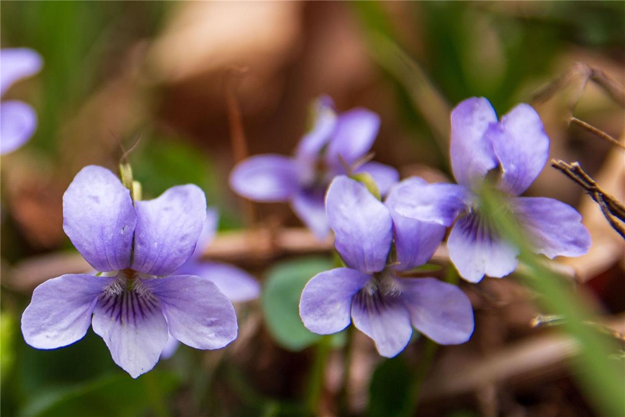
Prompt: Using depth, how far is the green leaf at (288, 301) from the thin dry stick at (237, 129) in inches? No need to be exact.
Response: 1 in

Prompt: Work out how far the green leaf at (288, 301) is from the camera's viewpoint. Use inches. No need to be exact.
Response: 5 in

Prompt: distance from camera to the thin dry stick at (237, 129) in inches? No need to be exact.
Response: 5 in

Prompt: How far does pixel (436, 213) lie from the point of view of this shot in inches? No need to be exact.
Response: 4 in

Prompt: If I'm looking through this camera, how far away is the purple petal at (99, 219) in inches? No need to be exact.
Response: 4 in

